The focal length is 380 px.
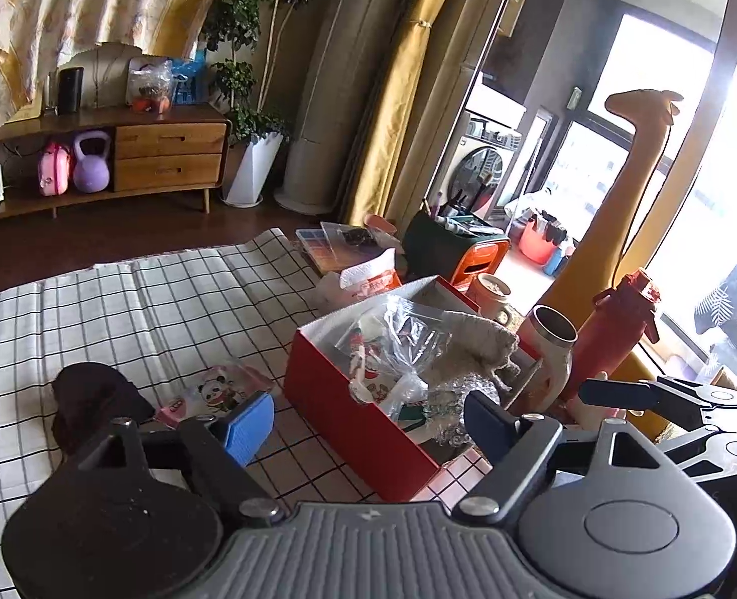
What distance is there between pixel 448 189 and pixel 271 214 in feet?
3.232

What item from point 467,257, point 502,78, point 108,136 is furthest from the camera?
point 502,78

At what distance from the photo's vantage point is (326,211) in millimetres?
1980

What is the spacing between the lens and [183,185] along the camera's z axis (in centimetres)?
149.2

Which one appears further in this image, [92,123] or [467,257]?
[92,123]

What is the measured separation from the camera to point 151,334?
0.448 m

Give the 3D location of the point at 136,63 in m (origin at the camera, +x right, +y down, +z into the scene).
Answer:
(-1.050, -1.081, 1.213)

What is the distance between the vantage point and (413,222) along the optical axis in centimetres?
71.5

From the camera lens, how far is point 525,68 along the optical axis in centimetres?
196.7

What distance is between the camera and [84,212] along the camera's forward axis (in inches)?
53.03

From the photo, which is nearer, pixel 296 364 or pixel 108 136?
pixel 296 364

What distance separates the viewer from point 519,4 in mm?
1796

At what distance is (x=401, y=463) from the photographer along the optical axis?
13.16 inches

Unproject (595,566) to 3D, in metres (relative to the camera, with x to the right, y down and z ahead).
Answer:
(0.035, 0.041, 0.039)

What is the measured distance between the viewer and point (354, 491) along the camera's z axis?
14.61 inches

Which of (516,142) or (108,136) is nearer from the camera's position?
(108,136)

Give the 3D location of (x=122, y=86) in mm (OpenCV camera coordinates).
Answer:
(-1140, -997, 1257)

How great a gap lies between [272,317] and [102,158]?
1302 millimetres

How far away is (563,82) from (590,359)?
100.69 inches

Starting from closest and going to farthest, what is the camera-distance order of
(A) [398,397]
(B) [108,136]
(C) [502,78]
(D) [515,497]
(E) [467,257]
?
(D) [515,497] → (A) [398,397] → (E) [467,257] → (B) [108,136] → (C) [502,78]

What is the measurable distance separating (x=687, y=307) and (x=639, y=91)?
6.891ft

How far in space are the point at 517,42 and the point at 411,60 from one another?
44.80 inches

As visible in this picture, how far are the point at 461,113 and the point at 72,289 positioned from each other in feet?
5.581
